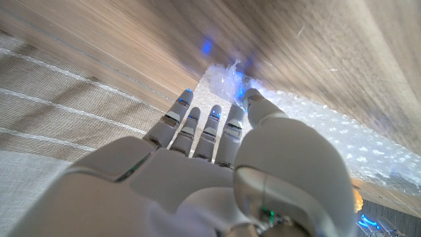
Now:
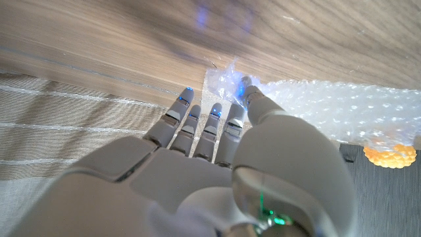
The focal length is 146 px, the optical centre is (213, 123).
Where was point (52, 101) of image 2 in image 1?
[23, 66]
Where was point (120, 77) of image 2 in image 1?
[107, 64]
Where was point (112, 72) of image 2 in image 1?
[100, 57]
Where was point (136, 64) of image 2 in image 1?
[127, 58]
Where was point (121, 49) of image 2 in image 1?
[114, 40]
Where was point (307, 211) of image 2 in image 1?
on the gripper
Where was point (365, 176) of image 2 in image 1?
hidden
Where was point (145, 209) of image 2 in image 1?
on the gripper
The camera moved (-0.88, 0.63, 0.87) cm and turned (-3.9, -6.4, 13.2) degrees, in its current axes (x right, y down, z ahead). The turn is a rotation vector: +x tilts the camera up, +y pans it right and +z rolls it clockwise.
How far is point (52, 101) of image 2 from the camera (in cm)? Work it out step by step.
Same point in image 1: (23, 66)
Lens distortion: small, but non-square pixels can throw off triangulation
Depth by eye ≈ 49.6 cm
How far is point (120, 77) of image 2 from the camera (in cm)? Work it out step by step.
Same point in image 1: (107, 64)
Lens distortion: small, but non-square pixels can throw off triangulation
Depth by eye ≈ 32.2 cm
